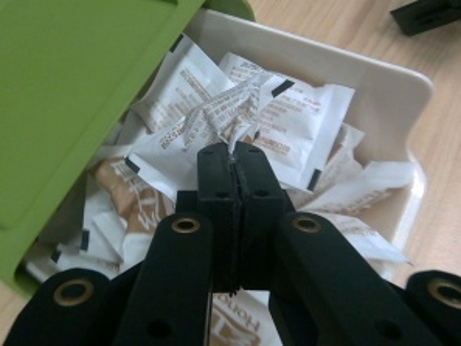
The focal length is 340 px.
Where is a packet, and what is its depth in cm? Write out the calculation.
Location: (190, 79)
Edges: (146, 121), (208, 59)
Size in the image = √((208 − 146)² + (121 − 59)²) = 88 px
Real size ≈ 4.2 cm
Depth = focal length × real size ÷ size in the image = 340 × 4.2 ÷ 88 = 16.2 cm
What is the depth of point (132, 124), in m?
0.163
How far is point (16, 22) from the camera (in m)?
0.170
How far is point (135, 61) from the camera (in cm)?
13.8
